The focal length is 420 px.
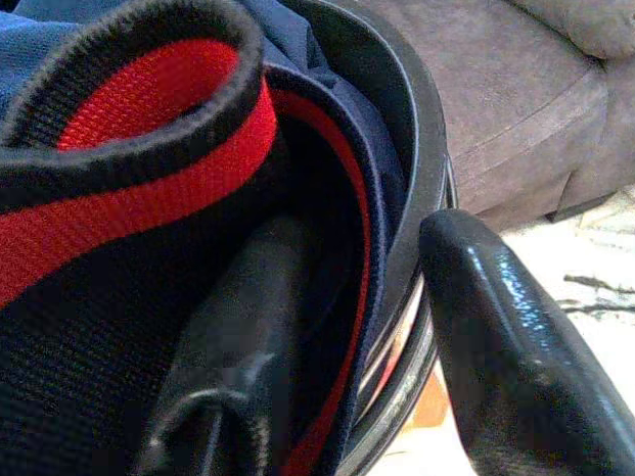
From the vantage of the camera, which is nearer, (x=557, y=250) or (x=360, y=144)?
(x=360, y=144)

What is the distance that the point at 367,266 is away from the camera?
87mm

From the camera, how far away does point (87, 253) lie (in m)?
0.063

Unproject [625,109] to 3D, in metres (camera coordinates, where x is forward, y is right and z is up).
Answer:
(0.611, 0.462, 0.193)

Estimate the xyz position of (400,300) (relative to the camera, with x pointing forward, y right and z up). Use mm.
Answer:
(97, 19, -15)

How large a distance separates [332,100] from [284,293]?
44mm

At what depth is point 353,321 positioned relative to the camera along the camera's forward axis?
8.9 centimetres

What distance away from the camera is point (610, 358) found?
28.49 inches

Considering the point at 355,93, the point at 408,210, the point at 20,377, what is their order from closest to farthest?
1. the point at 20,377
2. the point at 408,210
3. the point at 355,93

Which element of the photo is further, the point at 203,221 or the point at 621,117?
the point at 621,117

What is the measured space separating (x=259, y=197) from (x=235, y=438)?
0.042 meters

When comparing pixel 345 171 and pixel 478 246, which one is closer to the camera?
pixel 478 246

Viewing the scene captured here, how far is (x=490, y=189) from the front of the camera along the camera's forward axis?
0.623 meters

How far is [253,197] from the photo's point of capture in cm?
7.6

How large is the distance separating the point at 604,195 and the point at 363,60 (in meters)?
0.872

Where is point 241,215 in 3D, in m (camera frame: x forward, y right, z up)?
(0.078, -0.014, 0.004)

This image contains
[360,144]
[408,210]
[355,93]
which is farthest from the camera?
[355,93]

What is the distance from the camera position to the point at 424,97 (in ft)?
0.467

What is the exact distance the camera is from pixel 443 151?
0.125 meters

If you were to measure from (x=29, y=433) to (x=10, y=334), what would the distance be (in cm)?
1.6

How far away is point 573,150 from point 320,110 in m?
0.673

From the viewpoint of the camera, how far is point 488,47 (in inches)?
23.65
